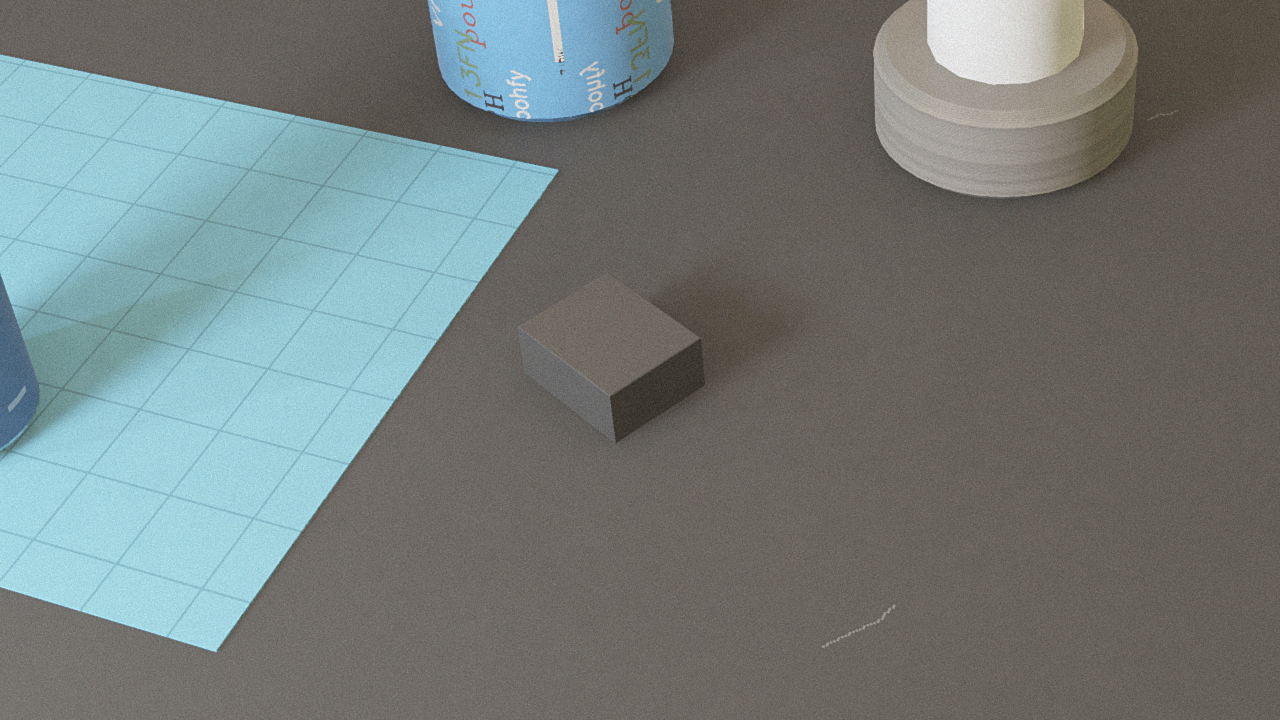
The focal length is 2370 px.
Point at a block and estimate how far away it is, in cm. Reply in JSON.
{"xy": [612, 356], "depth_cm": 68.7}
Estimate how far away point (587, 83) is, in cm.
79.0
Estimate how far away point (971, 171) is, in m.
0.746
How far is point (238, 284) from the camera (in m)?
0.755
